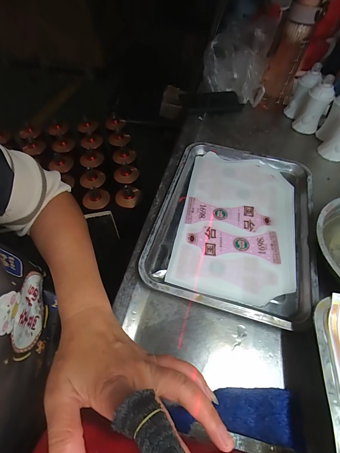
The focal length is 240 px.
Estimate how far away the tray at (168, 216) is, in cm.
42.1
